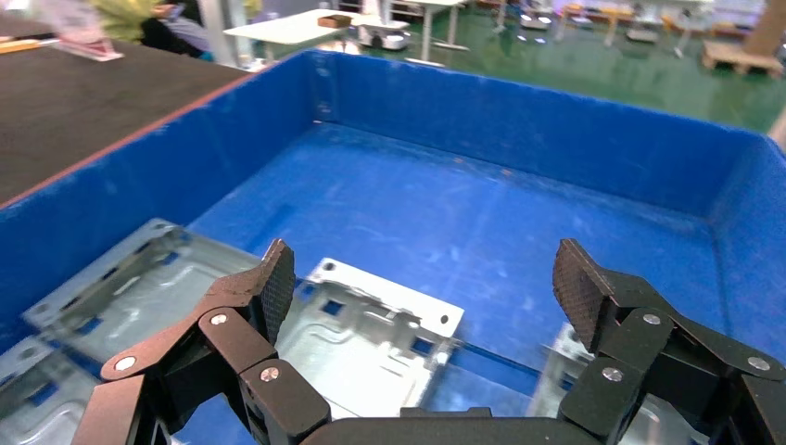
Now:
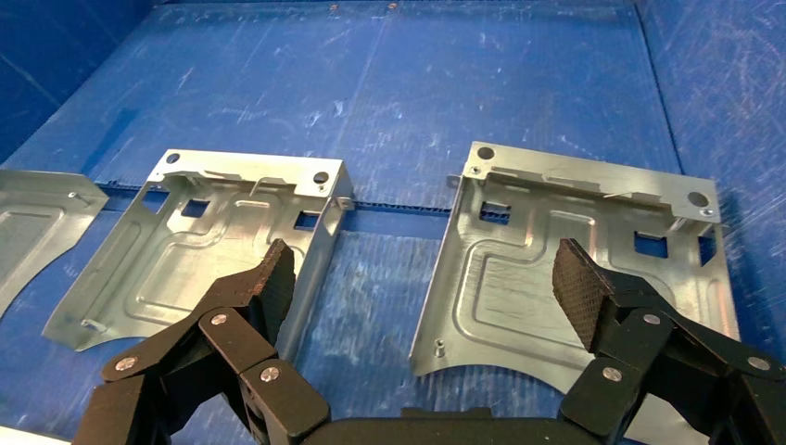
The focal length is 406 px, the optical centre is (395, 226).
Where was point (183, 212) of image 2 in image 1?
[321, 307]
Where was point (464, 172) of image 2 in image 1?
[556, 348]
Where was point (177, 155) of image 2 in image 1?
[332, 264]
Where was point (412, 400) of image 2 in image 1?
out of view
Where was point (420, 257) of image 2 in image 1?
[507, 404]
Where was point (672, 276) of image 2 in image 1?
out of view
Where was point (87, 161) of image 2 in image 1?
[252, 240]
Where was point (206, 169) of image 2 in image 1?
[356, 285]
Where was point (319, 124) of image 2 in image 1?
[437, 263]
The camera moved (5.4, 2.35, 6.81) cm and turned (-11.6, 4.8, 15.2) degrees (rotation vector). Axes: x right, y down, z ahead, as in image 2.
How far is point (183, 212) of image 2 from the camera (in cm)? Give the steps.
Match in image 1: (321, 307)
Lens distortion: small
Without the rotation = (321, 307) rotated by (11.6, -4.8, -15.2) degrees = (301, 246)
Parallax in x = 301 − 183 = 118 px
Pixels from centre = 301 − 395 = -94 px
Depth = (focal length × move right − pixels from centre × move ahead) / parallax = (406 × 5.4 − (-94) × 6.81) / 118 = (2192.4 − (-640.14)) / 118 = 2832.54 / 118 = 24.0 cm
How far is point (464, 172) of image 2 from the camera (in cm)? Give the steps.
Match in image 1: (556, 348)
Lens distortion: small
Without the rotation = (556, 348) rotated by (11.6, -4.8, -15.2) degrees = (528, 222)
Parallax in x = 528 − 464 = 64 px
Pixels from centre = 528 − 395 = 133 px
Depth = (focal length × move right − pixels from centre × move ahead) / parallax = (406 × 5.4 − 133 × 6.81) / 64 = (2192.4 − 905.73) / 64 = 1286.67 / 64 = 20.1 cm
